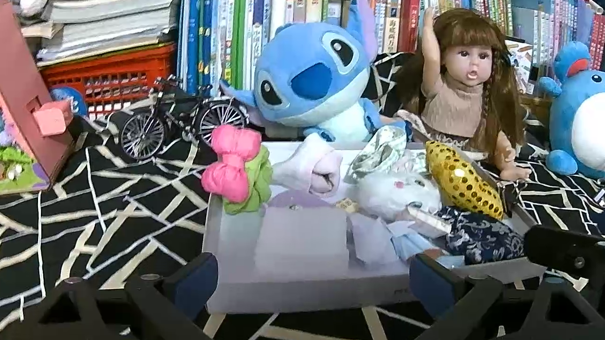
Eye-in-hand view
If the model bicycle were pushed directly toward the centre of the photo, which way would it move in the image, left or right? right
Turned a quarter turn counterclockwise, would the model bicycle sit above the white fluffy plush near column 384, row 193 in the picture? no
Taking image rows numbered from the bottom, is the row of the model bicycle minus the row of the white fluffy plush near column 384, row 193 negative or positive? positive
